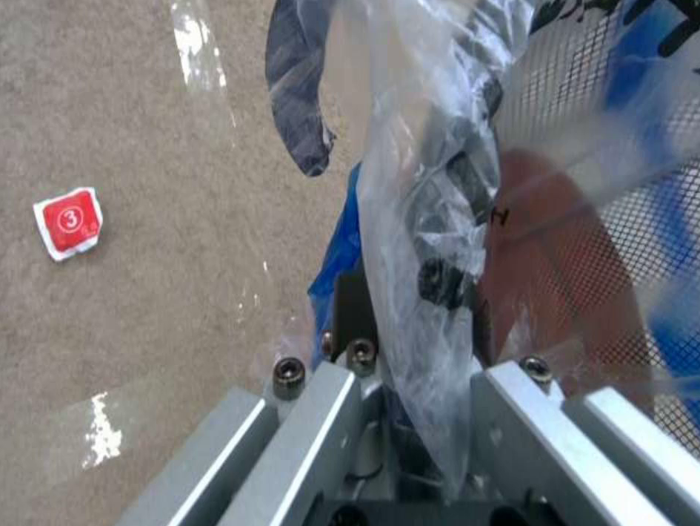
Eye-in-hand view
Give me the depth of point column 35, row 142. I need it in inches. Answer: Point column 35, row 142 appears at a camera distance of 13.0 in.
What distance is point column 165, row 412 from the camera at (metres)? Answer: Relative to the camera, point column 165, row 412 sits at a depth of 0.321 m.
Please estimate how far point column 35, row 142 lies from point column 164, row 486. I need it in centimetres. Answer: The 3D distance between point column 35, row 142 and point column 164, row 486 comes to 38.6 cm.
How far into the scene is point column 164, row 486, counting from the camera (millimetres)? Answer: The estimated depth of point column 164, row 486 from the camera is 64 mm.
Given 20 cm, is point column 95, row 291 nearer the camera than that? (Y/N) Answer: N
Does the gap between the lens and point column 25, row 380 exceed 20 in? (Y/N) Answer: N
